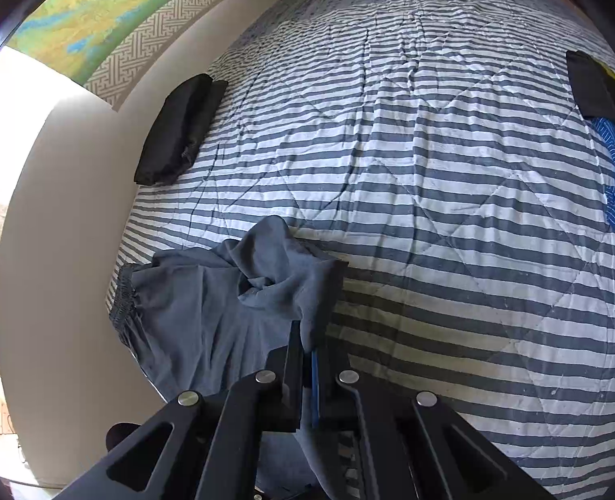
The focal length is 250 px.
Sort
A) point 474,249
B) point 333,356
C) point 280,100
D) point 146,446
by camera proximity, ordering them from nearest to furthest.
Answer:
point 146,446
point 333,356
point 474,249
point 280,100

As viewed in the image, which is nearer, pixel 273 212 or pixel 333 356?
pixel 333 356

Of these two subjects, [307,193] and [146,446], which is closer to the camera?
[146,446]

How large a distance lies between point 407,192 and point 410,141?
0.053m

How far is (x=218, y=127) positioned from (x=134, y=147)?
1.158ft

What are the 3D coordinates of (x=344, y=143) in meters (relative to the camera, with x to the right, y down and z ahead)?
(0.038, -0.109, 0.239)

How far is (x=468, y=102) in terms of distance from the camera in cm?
17.7

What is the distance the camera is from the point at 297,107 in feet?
0.985

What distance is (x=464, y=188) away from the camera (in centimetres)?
16.7

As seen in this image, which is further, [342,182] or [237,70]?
[237,70]

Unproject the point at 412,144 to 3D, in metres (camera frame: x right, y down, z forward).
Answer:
(0.093, -0.095, 0.197)

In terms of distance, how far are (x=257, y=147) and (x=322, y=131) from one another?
3.95 inches

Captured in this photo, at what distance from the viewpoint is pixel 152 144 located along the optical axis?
0.456 metres

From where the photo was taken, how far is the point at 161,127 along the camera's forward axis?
0.449m

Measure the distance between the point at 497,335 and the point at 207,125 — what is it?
1.792 feet

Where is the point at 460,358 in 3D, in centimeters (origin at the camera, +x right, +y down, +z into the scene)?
(10.7, 7.5, 14.0)

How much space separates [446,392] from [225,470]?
0.532 ft

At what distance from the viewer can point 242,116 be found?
36.9 cm

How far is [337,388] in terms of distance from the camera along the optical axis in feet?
0.244

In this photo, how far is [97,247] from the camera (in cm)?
54.5

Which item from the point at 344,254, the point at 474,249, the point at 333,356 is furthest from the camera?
the point at 344,254

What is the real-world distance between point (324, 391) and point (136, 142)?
764 mm

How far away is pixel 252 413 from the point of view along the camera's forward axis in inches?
2.34
